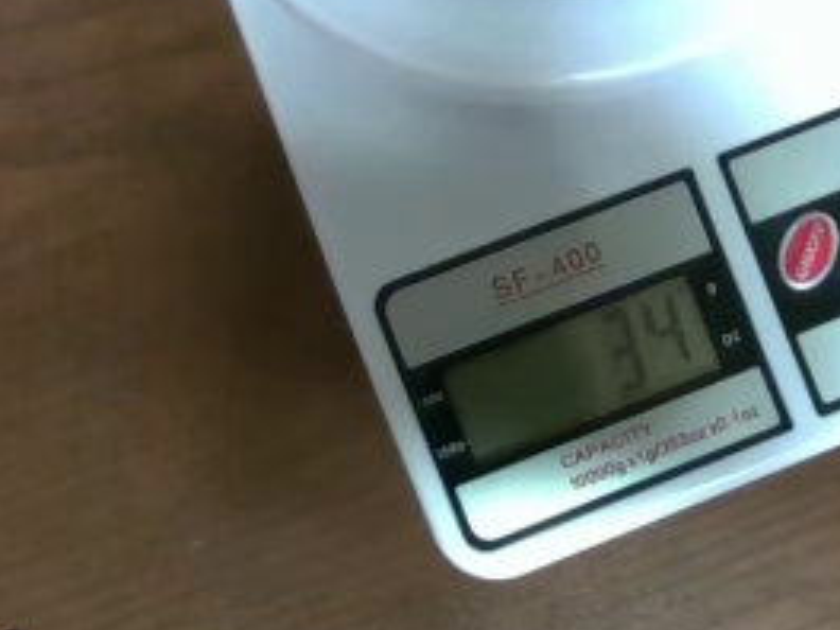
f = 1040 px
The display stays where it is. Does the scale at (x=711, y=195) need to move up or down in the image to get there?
Down.
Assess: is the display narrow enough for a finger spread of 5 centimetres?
Yes.
